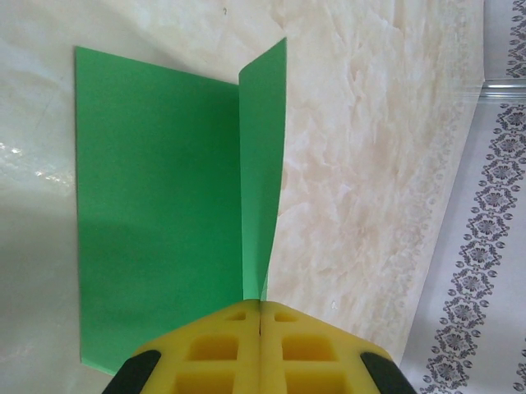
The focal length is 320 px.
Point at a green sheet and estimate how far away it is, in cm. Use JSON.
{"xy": [179, 149], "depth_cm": 12.0}
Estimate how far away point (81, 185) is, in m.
0.097
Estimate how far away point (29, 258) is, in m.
0.090
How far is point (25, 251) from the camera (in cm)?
8.9
